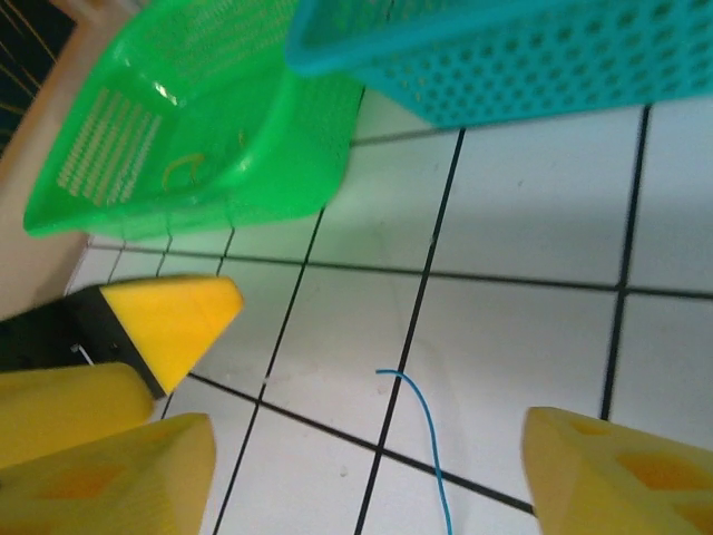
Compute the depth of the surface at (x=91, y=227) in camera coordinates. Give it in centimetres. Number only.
36.1
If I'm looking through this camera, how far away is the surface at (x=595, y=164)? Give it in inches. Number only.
8.7
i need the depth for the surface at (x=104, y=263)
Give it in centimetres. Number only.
51.9
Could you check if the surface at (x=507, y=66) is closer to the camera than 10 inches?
Yes.
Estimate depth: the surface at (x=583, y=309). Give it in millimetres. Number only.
200
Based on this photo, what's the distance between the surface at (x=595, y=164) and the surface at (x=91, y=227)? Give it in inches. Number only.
14.5
